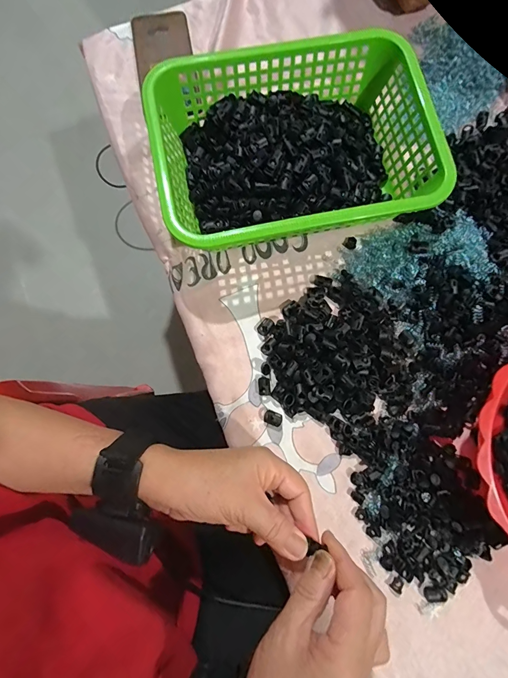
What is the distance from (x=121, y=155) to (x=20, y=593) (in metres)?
0.445

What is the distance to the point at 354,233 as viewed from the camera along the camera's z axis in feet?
1.374

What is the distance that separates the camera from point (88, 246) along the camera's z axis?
964 millimetres

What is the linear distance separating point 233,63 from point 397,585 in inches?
22.68

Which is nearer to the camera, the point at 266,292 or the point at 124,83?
the point at 266,292

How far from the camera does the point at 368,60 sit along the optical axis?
0.403 meters

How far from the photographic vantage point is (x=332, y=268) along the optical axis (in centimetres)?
41.0

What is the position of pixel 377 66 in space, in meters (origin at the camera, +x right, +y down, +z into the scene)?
(0.147, -0.324, 0.405)

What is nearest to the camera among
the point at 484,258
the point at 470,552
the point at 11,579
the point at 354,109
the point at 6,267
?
the point at 11,579

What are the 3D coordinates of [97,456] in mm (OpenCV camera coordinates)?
(-122, 92, 267)

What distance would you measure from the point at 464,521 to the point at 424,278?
9.93 inches

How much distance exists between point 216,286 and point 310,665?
0.335 m

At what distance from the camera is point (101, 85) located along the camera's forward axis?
1.474 feet

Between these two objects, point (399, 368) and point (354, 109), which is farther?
point (354, 109)

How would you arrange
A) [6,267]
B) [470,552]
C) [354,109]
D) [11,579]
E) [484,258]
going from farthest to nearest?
1. [6,267]
2. [354,109]
3. [484,258]
4. [470,552]
5. [11,579]

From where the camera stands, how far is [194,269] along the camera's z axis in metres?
0.403

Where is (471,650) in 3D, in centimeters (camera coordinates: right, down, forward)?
(21.2, 30.4, 33.3)

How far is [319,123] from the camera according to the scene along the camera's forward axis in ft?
1.296

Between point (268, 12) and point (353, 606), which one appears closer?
point (353, 606)

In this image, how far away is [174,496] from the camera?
0.841ft

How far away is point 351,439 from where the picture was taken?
361 millimetres

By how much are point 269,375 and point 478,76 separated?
48.5 centimetres

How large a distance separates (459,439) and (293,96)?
437 millimetres
